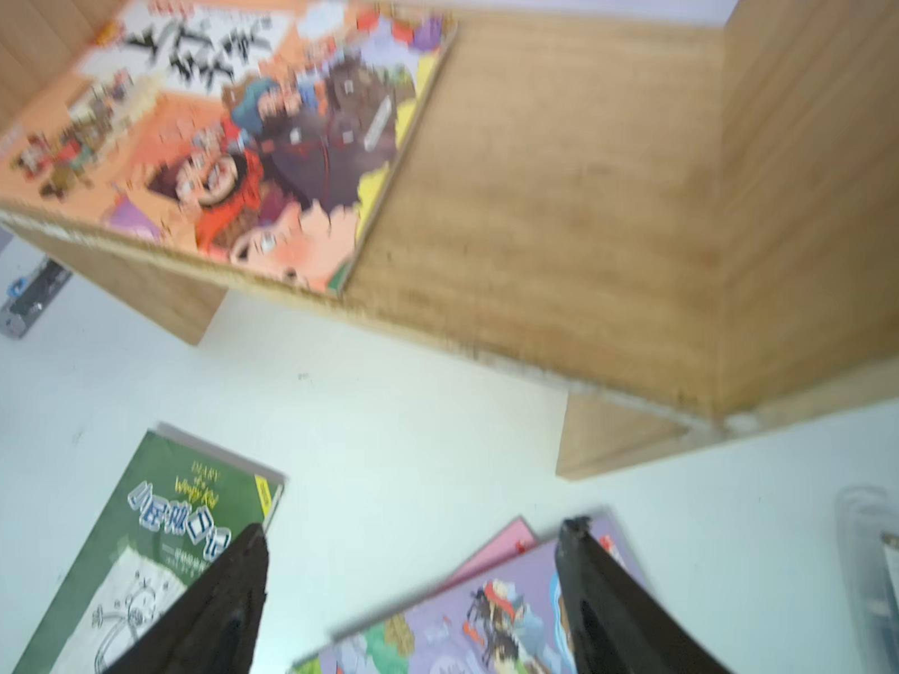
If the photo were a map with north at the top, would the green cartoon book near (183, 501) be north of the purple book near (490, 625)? yes
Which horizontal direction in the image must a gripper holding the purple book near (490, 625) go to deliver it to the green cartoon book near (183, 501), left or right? left
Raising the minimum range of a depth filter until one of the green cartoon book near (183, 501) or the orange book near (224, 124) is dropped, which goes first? the orange book
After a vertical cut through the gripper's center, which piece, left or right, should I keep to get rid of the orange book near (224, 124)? right
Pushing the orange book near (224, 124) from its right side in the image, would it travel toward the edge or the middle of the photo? the edge
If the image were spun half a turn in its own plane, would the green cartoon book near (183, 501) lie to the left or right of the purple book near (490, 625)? right
